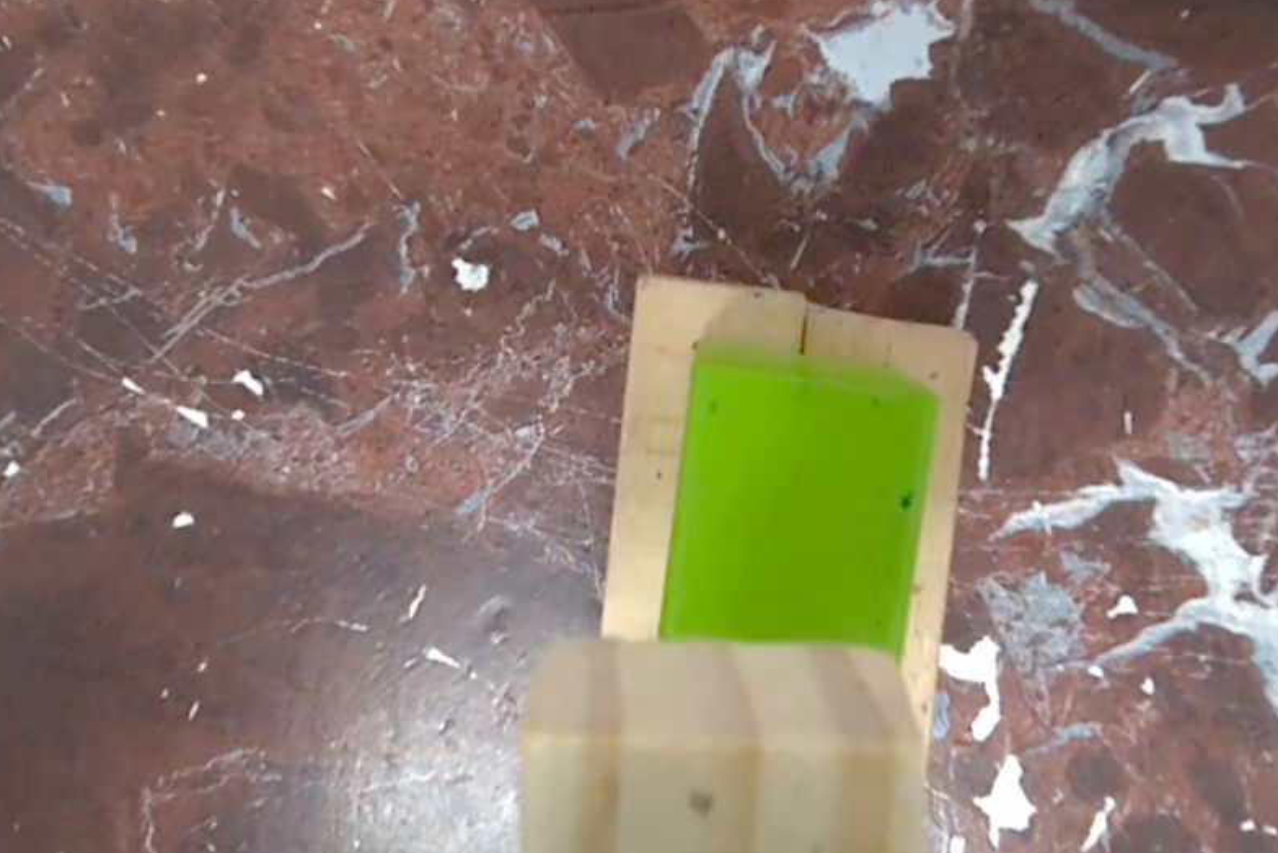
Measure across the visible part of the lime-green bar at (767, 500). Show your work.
True size ≈ 2.8 cm
Edges: (678, 489), (921, 519)
Size in the image = √((921 - 678)² + (519 - 489)²) = 245 px
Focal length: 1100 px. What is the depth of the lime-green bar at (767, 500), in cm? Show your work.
Depth = focal length · true size / size in the image = 1100 · 2.8 / 245 = 12.6 cm
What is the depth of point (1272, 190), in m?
0.19
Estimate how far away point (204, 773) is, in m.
0.20
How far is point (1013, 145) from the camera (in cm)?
18.6
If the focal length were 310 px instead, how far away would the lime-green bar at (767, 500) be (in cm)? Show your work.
Depth = focal length · true size / size in the image = 310 · 2.8 / 245 = 3.5 cm
